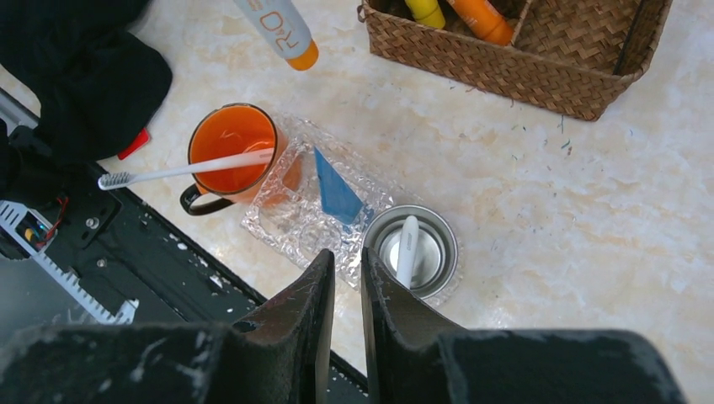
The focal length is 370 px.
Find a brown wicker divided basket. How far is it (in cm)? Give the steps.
Location: (522, 63)
Endpoints: (393, 60), (651, 60)
Apparent size = 651 - 393 = 258 px
Real size: about 23.7 cm
Distance = focal length * real size / apparent size = 370 * 23.7 / 258 = 34.0 cm
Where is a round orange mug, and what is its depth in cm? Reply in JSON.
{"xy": [218, 138], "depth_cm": 36.5}
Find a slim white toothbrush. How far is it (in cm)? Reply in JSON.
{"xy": [185, 168], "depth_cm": 32.7}
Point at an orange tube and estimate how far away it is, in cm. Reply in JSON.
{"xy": [484, 18], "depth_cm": 37.1}
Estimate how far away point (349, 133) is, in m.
0.41
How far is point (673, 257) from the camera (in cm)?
34.1
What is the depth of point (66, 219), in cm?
44.1
